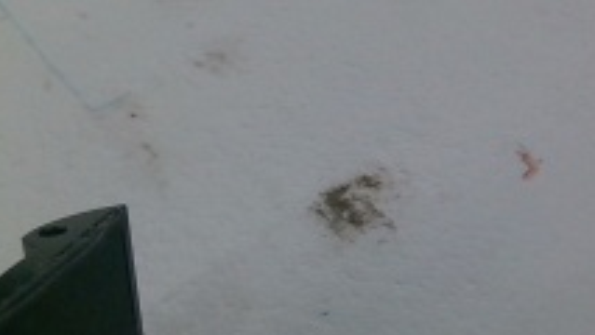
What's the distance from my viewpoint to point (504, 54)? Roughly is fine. Point (504, 54) sits about 21cm away.
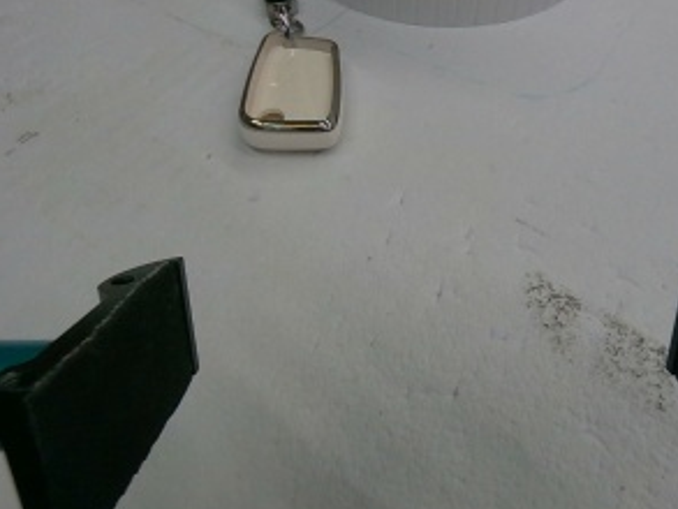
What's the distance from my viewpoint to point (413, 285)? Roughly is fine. Point (413, 285) sits about 17cm away.
